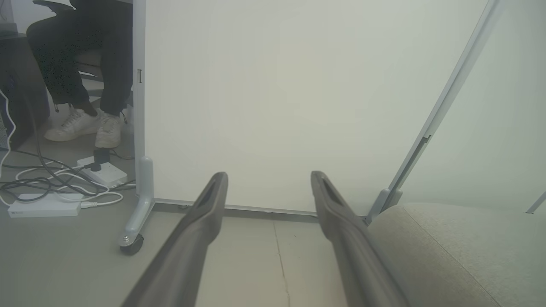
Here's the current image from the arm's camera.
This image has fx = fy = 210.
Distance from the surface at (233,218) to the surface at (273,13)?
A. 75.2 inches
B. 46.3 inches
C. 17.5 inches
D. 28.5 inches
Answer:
D
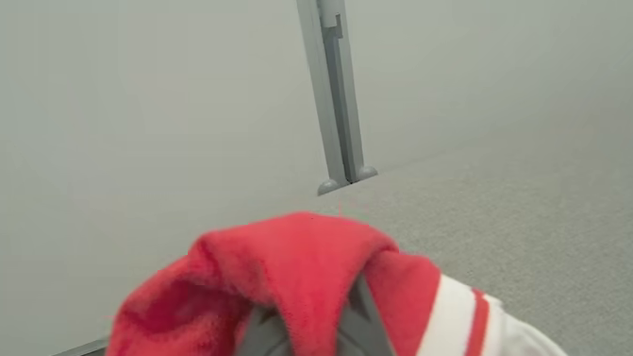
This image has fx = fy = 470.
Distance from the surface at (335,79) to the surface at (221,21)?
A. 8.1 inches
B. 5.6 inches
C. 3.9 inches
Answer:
A
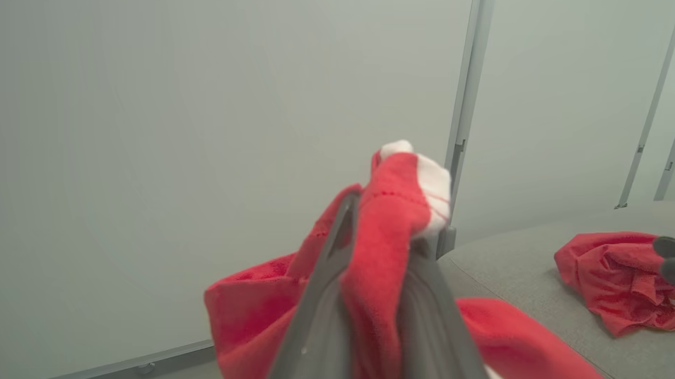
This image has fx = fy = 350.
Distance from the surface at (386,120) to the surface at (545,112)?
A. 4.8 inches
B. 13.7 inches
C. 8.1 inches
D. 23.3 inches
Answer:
D
